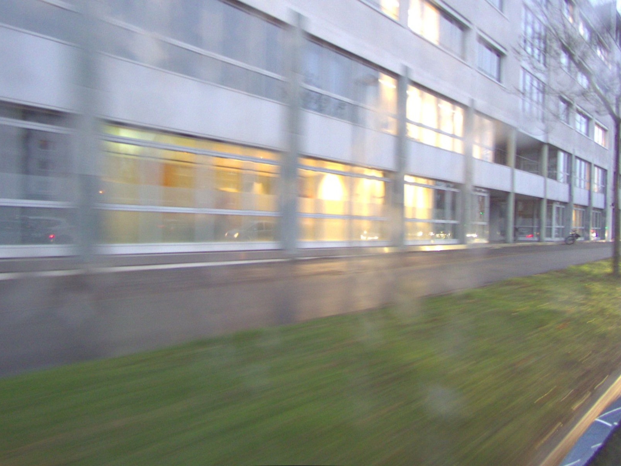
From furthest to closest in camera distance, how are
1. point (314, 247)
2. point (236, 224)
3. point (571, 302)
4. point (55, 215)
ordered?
point (314, 247) → point (236, 224) → point (55, 215) → point (571, 302)

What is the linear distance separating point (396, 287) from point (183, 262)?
194 inches

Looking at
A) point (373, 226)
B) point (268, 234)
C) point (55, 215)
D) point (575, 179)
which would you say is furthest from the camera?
point (575, 179)

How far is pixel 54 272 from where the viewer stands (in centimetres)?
725

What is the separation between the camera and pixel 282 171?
36.8 feet

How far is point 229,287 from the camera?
22.0 ft

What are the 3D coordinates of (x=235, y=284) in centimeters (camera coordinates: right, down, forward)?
(-135, 89, 684)

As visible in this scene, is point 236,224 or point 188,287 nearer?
point 188,287

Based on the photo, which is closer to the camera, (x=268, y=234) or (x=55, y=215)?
(x=55, y=215)

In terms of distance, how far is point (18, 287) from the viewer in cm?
670

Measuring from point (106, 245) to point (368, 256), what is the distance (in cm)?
776

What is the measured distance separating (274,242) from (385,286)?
4.65 m

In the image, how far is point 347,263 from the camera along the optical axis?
420 inches

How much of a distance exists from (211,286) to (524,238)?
26992 mm

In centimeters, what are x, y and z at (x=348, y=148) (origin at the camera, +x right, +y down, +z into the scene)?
(126, -271, 1282)

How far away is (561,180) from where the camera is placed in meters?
27.3

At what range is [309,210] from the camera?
12.1m

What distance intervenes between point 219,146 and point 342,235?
4.89 m

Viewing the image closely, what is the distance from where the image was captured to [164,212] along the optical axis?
29.6 ft

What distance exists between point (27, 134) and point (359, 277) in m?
7.22

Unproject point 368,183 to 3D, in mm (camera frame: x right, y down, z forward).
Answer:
(2404, -1992, 16110)

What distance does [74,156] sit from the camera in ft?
24.7
